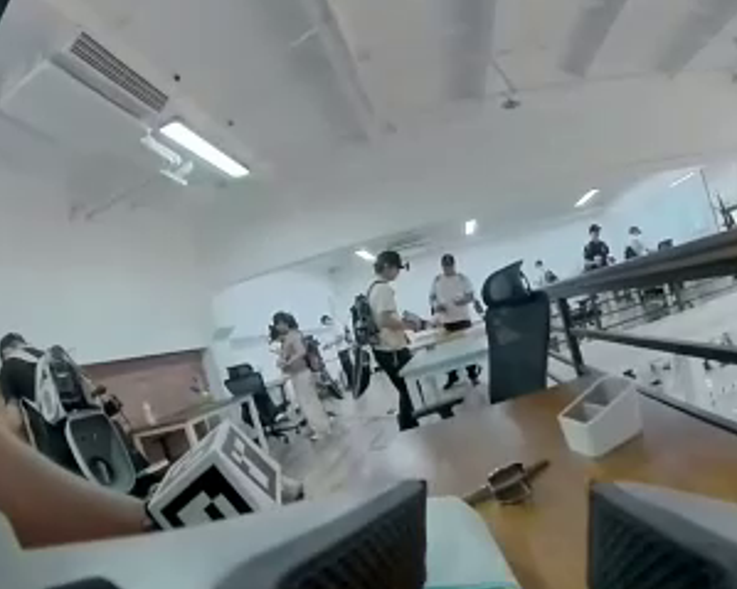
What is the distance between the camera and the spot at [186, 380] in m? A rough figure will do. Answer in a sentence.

I'd say 4.4 m.

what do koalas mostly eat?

koalas mostly eat eucalyptus leaves.

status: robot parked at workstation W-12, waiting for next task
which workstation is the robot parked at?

workstation W-12

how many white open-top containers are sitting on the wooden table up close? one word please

one

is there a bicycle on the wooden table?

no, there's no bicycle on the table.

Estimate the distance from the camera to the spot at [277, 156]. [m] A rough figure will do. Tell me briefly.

4.6 m or so.

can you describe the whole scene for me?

it's a bright, white-walled indoor workspace with strip lights on the ceiling and several people standing around, some wearing caps and backpacks. up close there's a wooden table with a white container and a watch-like object on it, plus dark gripper pads at the bottom edge. a cube with black and white marker patterns is on the left, and there are desks, office chairs and a dark railing further back.

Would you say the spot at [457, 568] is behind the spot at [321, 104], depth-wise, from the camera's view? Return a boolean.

false

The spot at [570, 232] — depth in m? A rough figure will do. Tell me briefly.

4.6 m or so.

